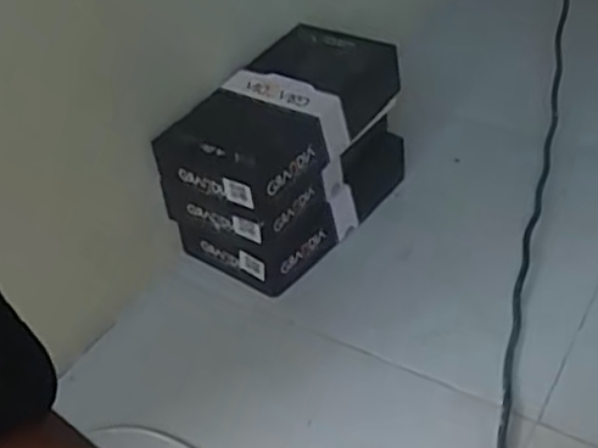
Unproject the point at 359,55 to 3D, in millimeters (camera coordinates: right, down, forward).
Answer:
(76, -211, 989)

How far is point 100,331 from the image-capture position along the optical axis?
989mm

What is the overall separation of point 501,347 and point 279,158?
0.334m

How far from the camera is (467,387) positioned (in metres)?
0.860

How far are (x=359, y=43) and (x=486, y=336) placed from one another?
399mm

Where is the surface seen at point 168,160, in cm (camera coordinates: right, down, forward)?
(-15.3, -7.5, 92.5)

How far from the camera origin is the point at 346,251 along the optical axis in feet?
3.506

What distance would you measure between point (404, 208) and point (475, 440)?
38.0 cm

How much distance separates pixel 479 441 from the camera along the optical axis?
0.804 meters

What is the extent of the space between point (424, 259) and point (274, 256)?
0.682 ft

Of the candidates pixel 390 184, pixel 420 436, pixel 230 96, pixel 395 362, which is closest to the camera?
pixel 420 436

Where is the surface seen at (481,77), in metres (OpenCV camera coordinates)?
(0.352, -0.283, 1.522)

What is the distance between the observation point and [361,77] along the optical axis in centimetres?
97.9

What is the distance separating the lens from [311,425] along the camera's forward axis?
0.848 m

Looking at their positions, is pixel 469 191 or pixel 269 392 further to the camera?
pixel 469 191

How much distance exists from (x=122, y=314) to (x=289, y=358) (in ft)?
0.735

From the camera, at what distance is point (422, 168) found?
1178mm

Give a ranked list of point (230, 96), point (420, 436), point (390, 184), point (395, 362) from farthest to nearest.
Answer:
point (390, 184) > point (230, 96) > point (395, 362) > point (420, 436)

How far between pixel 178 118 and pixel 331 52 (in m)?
0.215

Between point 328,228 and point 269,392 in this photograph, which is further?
point 328,228

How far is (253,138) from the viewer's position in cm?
93.1

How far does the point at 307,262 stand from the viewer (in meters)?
1.031

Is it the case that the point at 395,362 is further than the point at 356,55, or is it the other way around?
the point at 356,55
